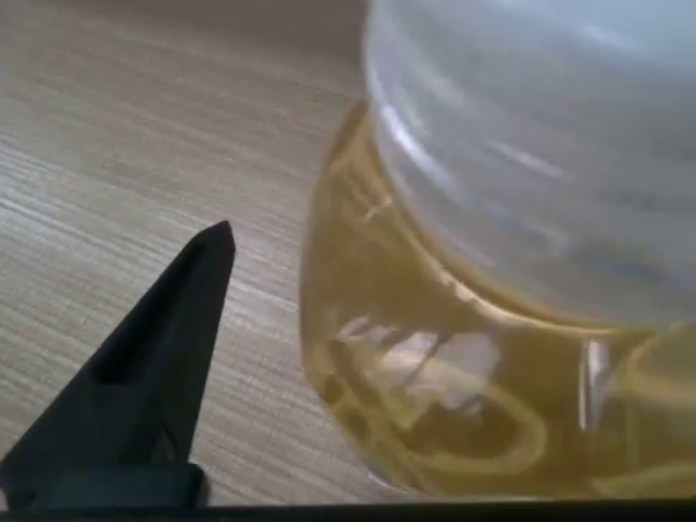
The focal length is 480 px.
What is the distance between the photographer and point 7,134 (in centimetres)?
23.8

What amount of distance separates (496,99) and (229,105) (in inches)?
5.14

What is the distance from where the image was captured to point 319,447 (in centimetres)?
16.9

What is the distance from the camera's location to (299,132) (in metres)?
0.227

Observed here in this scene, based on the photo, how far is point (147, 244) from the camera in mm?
204

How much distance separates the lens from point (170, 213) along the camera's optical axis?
0.210m

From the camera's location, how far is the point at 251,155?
0.729 feet

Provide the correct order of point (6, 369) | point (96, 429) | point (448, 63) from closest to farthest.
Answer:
point (96, 429) → point (6, 369) → point (448, 63)

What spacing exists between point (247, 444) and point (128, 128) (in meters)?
0.163

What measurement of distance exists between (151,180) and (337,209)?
0.289 feet

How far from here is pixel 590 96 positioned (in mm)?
211

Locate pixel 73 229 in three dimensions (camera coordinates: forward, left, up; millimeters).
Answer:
(210, 120, 14)

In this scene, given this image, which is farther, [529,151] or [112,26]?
[112,26]

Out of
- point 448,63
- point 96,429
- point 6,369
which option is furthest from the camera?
point 448,63

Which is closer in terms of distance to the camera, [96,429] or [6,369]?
[96,429]

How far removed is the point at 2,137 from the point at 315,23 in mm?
170

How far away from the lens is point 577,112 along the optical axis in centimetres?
21.2

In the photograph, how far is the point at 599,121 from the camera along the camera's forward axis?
210 millimetres

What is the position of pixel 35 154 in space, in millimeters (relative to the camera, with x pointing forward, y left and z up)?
(231, 150, 51)

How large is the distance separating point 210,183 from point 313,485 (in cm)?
13.4

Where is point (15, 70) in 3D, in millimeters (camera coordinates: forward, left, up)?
(260, 180, 104)

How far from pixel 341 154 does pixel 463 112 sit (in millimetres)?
61
